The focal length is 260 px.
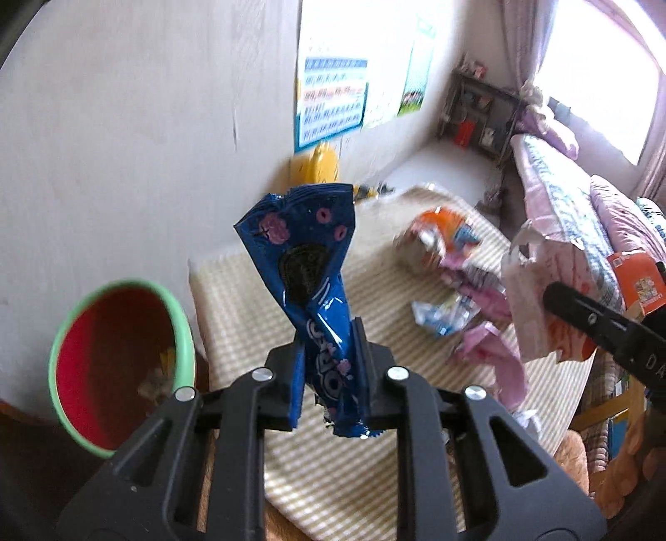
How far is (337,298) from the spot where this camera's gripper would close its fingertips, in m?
0.030

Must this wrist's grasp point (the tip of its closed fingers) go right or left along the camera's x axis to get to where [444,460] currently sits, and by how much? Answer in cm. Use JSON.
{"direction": "right", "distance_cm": 2.6}

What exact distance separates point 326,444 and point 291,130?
2.221 feet

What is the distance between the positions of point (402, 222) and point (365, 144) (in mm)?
723

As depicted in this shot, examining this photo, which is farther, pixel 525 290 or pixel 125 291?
pixel 125 291

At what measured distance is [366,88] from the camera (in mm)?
780

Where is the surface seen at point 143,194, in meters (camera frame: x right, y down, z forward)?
(-0.343, -0.122, 0.365)

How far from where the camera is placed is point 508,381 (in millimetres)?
218

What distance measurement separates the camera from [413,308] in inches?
11.51

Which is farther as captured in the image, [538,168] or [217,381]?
[538,168]

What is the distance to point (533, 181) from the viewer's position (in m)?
0.786

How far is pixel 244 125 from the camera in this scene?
48.4cm

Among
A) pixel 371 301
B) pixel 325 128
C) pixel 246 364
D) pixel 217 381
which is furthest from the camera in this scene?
pixel 325 128

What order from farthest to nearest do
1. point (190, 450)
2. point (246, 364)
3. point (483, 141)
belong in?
1. point (483, 141)
2. point (246, 364)
3. point (190, 450)

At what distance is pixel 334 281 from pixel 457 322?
0.766 feet

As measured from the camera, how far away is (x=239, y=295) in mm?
307

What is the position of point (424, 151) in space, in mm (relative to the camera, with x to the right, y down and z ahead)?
(730, -863, 1786)

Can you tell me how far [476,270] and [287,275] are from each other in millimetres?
301

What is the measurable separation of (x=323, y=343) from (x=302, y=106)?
26.43 inches

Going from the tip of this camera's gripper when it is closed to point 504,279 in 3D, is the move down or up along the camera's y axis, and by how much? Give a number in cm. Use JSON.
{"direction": "up", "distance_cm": 2.3}

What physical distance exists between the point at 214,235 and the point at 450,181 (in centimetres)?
149.6

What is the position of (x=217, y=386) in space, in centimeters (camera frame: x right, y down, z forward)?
(-11.8, 13.0, 22.4)

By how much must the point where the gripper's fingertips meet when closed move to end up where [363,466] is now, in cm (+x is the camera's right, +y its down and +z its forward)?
(3.1, 16.4, 5.8)

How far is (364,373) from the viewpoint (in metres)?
0.081

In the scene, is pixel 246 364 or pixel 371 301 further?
pixel 371 301

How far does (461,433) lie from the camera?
0.054 metres

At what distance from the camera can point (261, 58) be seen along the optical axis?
0.399 m
